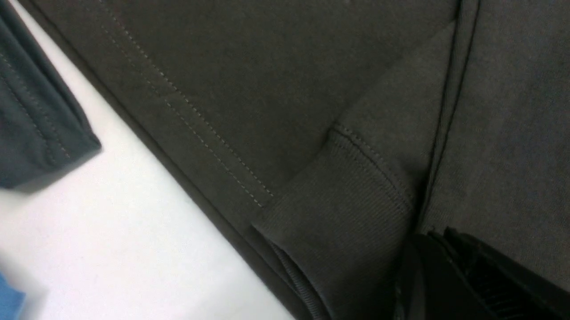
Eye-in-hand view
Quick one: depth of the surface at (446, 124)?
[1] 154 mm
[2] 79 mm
1
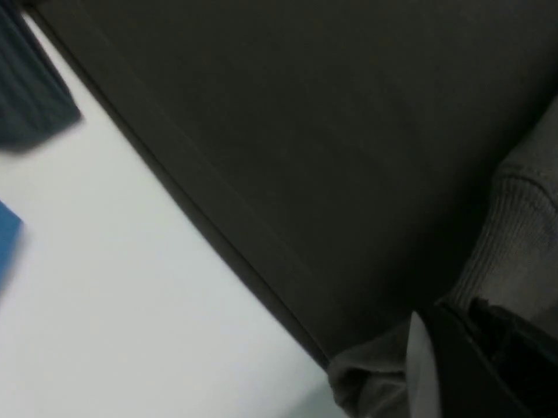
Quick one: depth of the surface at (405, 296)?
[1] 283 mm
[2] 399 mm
1
